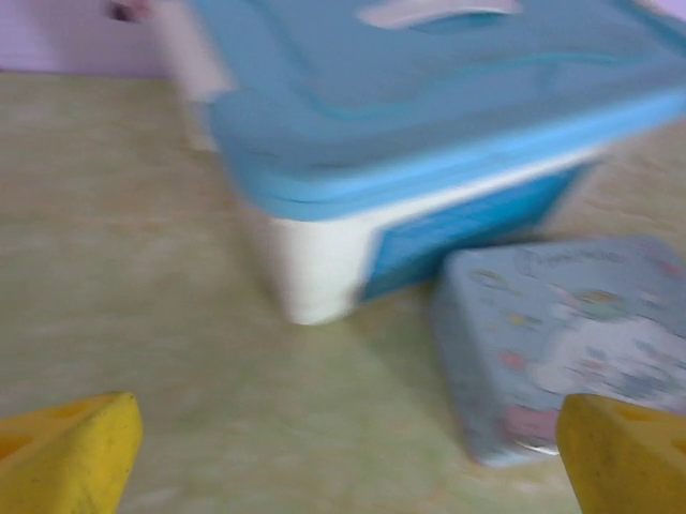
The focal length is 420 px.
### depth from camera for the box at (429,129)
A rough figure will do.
Approximately 19 centimeters.

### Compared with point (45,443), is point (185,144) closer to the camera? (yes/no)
no

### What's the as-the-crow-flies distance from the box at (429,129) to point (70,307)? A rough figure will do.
29 centimeters

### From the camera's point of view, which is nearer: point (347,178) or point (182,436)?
Point (347,178).

